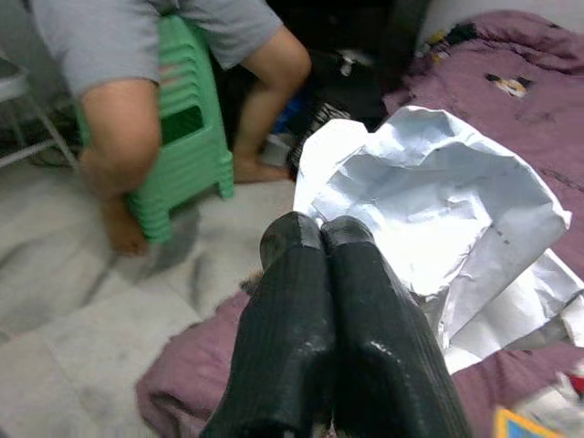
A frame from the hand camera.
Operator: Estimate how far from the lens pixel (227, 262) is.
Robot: Roughly 98.1 cm from the viewpoint.
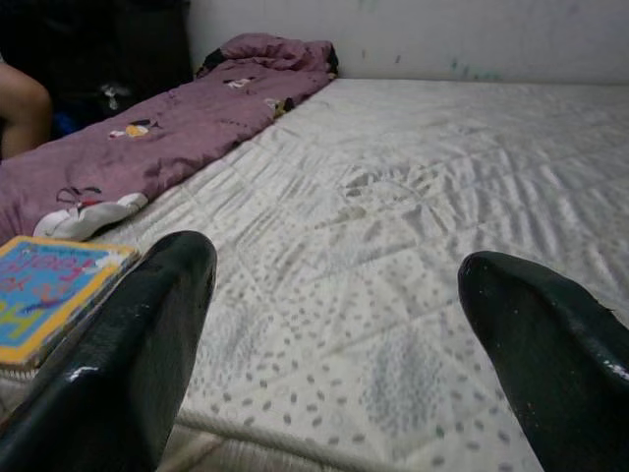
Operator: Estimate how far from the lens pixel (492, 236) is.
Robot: Roughly 48.0 cm from the viewpoint.
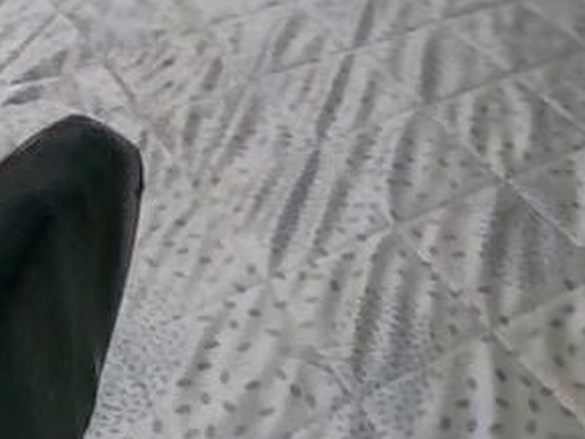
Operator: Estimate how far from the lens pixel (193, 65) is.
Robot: Roughly 66.5 cm from the viewpoint.
